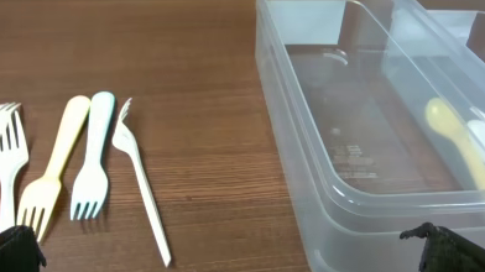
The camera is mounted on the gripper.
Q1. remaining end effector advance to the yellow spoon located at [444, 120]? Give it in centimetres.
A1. around 22.0 centimetres

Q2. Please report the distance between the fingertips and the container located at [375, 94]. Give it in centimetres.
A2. around 36.0 centimetres

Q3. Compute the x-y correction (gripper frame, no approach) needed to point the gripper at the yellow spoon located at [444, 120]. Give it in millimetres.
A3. right by 175 millimetres / down by 85 millimetres

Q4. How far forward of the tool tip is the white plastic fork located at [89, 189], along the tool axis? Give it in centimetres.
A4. around 16.9 centimetres

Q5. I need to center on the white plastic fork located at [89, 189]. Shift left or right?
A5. left

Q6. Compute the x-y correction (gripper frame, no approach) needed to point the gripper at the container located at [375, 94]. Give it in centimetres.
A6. right by 15.0 centimetres / down by 10.4 centimetres

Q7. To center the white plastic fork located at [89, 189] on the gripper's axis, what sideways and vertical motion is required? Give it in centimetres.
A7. left by 10.6 centimetres / down by 11.7 centimetres

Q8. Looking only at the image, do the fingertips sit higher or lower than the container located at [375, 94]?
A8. lower

